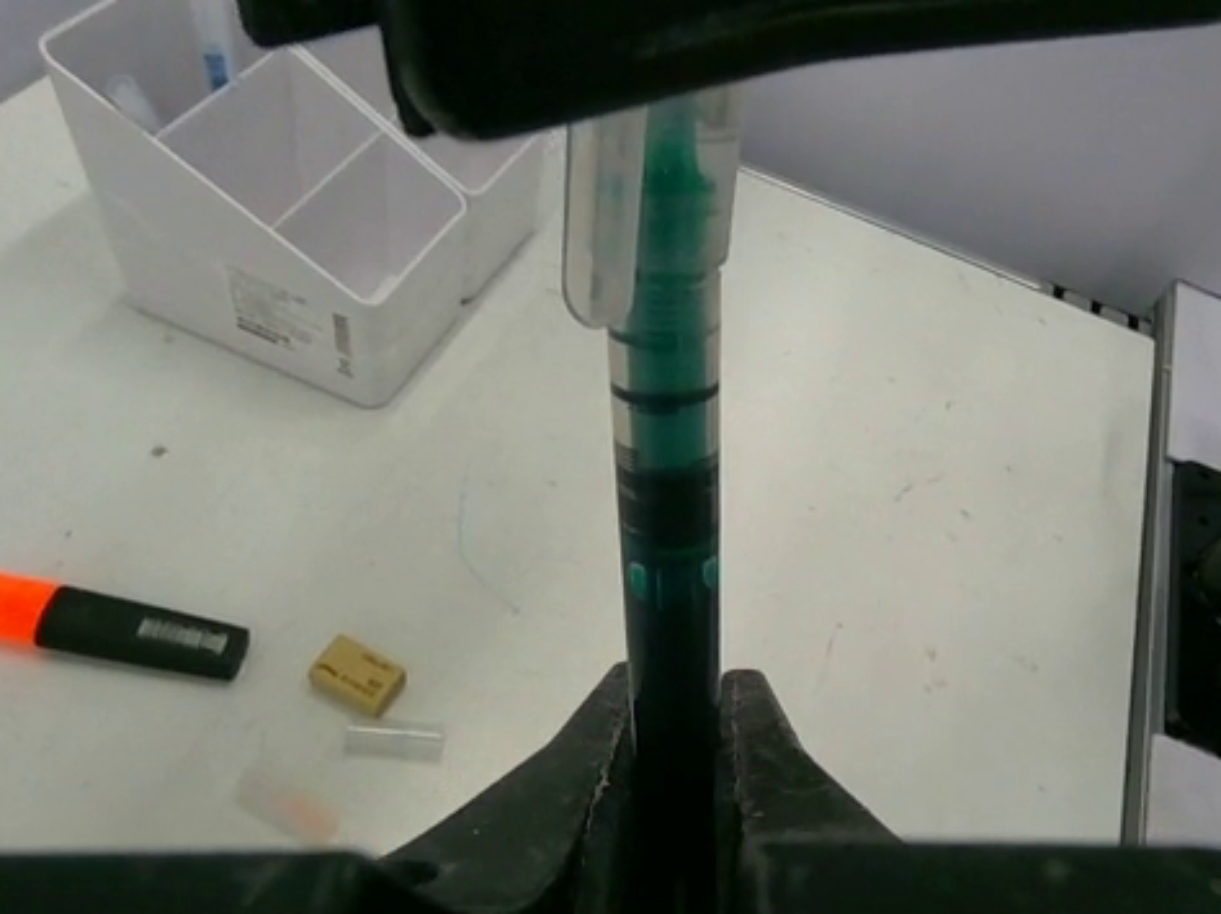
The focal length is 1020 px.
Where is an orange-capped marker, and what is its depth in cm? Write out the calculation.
Position in the image: (101, 624)
Edge pixels: (93, 657), (105, 596)
Span in pixels = sqrt((105 - 93)**2 + (657 - 596)**2) = 62 px
True span ~ 2.4 cm
Distance from the camera = focal length * true span / span in pixels = 1020 * 2.4 / 62 = 39.5 cm
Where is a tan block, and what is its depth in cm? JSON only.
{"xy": [356, 678], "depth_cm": 41.2}
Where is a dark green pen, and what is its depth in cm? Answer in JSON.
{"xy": [673, 518], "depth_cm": 9.7}
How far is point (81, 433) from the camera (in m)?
0.46
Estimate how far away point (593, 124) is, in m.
0.08
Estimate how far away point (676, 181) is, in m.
0.08
